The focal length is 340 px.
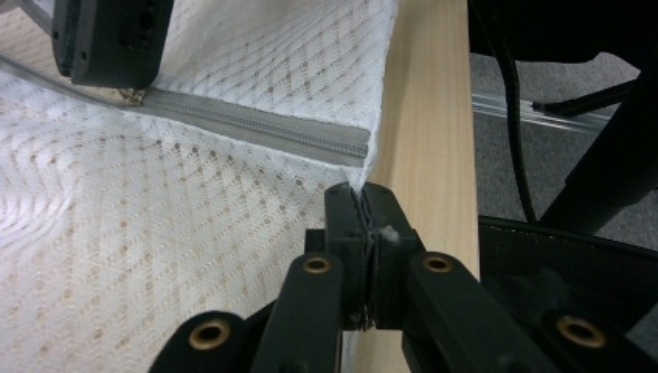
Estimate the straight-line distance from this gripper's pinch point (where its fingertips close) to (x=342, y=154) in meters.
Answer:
0.023

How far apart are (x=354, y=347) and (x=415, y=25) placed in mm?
175

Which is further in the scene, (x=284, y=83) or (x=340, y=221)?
(x=284, y=83)

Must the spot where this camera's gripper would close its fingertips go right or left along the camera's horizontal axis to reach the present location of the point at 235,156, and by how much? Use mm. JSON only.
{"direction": "left", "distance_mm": 47}

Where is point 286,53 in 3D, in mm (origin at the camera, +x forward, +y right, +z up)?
(172, -22, 68)

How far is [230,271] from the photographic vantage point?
12.2 centimetres

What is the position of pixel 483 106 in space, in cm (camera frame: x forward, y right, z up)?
(97.1, 44.6, 23.2)

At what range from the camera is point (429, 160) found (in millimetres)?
145

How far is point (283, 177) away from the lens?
0.398 ft

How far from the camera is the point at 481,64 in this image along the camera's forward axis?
3.452ft

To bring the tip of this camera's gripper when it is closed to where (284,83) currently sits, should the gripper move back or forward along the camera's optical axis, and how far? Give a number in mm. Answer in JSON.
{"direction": "forward", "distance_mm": 51}

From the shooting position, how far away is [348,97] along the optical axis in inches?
6.08

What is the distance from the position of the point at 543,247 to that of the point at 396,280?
24.8 centimetres

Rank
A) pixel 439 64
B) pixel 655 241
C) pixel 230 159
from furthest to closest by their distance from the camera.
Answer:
pixel 655 241, pixel 439 64, pixel 230 159

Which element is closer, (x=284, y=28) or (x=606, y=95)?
(x=284, y=28)

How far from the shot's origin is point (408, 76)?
17.2 cm

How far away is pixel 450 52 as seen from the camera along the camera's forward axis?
184 millimetres

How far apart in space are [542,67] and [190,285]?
1.274 m

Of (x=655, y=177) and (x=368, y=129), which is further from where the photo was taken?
(x=655, y=177)

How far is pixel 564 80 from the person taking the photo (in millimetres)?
1055

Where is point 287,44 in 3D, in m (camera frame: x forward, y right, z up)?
(0.175, -0.022, 0.074)

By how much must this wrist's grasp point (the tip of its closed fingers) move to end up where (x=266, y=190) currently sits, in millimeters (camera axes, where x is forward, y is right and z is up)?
(7, -32, 6)

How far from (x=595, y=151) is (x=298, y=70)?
0.243 metres

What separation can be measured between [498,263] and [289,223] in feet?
0.706

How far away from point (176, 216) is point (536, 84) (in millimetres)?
1181

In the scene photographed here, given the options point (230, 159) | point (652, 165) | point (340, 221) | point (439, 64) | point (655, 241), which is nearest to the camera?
point (340, 221)

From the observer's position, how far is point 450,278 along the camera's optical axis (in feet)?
0.204
